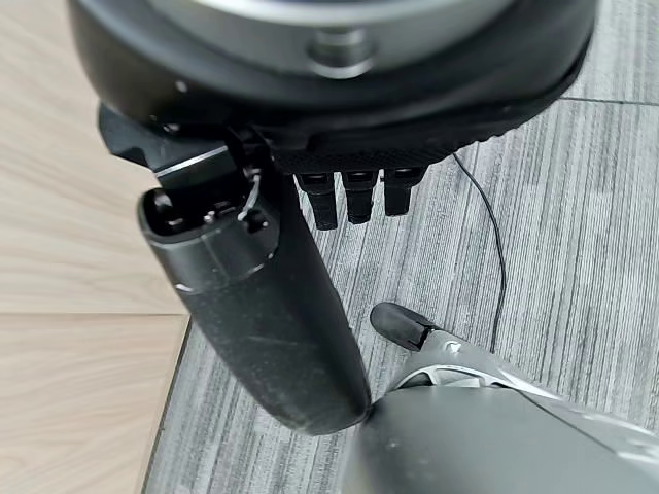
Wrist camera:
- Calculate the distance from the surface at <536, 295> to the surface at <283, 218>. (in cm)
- 63.4 cm
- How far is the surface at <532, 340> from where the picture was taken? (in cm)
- 55.2 cm
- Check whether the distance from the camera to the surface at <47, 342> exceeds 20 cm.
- Yes
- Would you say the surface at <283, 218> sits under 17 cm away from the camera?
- Yes
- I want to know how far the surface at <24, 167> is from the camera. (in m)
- 0.344 m
